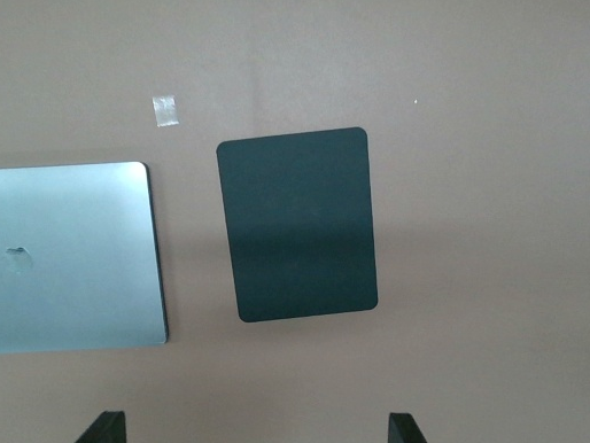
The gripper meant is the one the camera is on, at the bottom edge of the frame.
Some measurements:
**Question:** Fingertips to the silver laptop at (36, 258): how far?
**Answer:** 42.7 cm.

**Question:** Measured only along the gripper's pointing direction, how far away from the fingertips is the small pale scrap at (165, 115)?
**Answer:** Roughly 32.0 cm.

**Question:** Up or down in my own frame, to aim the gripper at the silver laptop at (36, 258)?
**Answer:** Up.

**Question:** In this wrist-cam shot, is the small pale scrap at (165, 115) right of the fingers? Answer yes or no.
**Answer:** No

